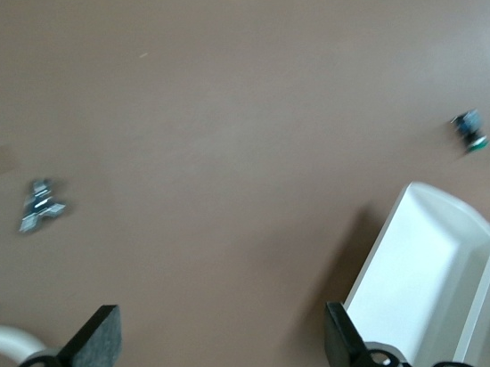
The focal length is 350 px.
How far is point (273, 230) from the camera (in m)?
0.515
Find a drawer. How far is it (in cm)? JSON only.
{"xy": [422, 265], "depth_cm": 50.7}
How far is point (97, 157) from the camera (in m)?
0.431
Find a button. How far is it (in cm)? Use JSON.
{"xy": [470, 131], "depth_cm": 68.4}
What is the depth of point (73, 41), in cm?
43.4
